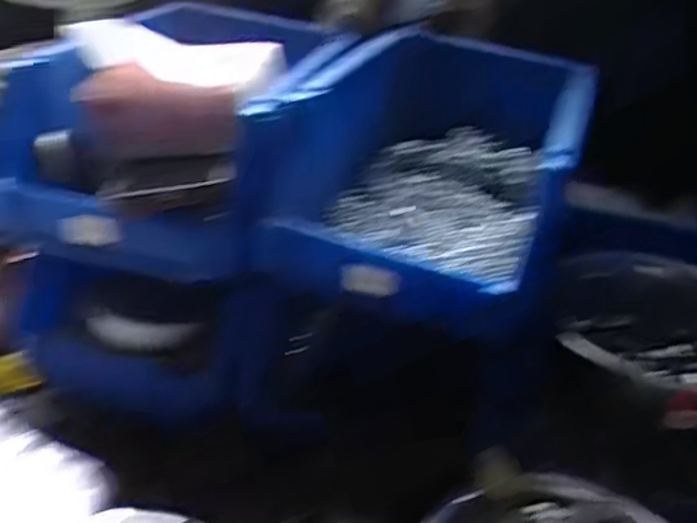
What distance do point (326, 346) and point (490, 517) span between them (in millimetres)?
201

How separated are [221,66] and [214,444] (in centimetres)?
29.5

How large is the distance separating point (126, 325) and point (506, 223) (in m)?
0.33

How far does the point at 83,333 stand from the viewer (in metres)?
0.63

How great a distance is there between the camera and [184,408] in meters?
0.59

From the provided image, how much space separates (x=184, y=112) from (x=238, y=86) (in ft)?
0.15

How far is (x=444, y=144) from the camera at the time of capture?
76.8cm

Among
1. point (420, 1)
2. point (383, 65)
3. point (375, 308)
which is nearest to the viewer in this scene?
point (375, 308)

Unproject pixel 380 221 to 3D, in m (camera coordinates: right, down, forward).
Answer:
(0.028, -0.035, 0.656)

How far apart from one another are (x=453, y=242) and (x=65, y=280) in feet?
1.09

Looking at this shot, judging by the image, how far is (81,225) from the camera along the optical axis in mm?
530

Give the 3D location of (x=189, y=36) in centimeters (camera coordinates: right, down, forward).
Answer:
(-16.9, -23.9, 79.2)

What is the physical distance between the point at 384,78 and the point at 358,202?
13.9cm

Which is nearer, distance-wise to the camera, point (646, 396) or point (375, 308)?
point (646, 396)

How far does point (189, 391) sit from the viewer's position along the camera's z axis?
593 mm

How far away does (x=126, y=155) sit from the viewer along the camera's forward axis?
598 mm

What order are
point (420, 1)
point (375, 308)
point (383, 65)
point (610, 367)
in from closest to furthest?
point (610, 367) < point (375, 308) < point (383, 65) < point (420, 1)

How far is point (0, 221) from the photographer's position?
0.55m

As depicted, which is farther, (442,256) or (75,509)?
(442,256)

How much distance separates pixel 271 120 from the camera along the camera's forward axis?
0.52 metres

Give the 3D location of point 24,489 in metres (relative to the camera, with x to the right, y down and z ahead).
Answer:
(-0.245, 0.172, 0.563)

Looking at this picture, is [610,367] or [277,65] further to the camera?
[277,65]

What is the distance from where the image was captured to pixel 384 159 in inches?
29.18
